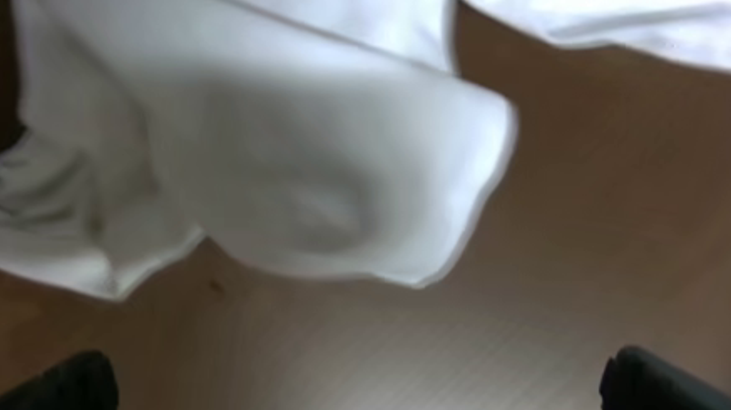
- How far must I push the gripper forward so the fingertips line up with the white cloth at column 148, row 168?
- About 0.107 metres.
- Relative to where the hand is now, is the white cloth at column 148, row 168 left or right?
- Left.
